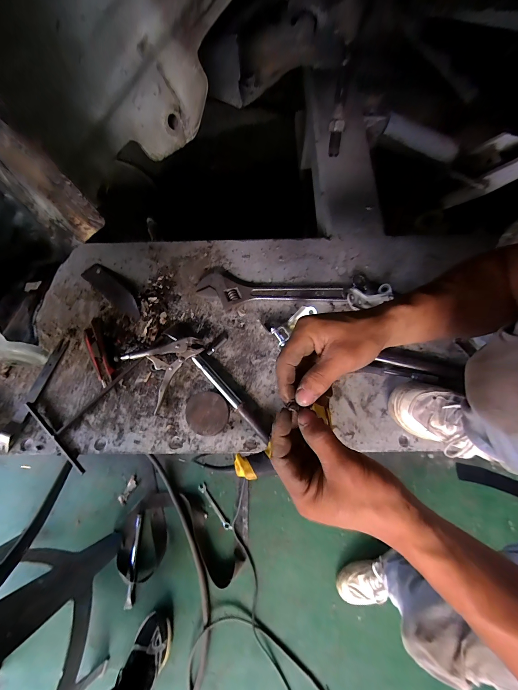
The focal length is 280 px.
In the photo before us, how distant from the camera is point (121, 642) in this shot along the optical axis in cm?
86.7

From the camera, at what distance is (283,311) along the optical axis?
24.71 inches

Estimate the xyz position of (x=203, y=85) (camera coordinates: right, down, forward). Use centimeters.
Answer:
(-6.3, -29.6, 31.8)

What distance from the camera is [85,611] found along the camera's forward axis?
0.79m

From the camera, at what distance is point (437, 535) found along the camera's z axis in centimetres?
21.9

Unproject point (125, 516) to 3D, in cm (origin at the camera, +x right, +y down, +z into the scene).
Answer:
(-46.4, 59.4, 96.6)

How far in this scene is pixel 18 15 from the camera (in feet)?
0.68

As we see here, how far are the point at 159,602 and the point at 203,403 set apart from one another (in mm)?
834

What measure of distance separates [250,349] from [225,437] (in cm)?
18.6

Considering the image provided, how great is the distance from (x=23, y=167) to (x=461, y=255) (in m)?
0.77

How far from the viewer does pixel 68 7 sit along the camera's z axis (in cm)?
22.1

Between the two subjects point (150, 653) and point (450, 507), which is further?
point (450, 507)

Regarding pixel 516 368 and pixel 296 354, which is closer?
pixel 516 368

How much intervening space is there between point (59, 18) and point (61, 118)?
0.07 metres

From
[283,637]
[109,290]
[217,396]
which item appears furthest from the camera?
[283,637]

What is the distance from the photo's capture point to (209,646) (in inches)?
33.74

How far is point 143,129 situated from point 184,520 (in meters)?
1.07

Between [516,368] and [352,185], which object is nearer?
[516,368]

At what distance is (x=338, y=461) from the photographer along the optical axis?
23.2cm

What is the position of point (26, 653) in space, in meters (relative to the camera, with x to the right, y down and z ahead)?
(-0.740, 0.981, 0.886)

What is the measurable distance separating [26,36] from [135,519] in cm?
115.0

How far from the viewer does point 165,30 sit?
10.67 inches

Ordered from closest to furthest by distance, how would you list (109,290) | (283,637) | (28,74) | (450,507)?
(28,74) < (109,290) < (283,637) < (450,507)
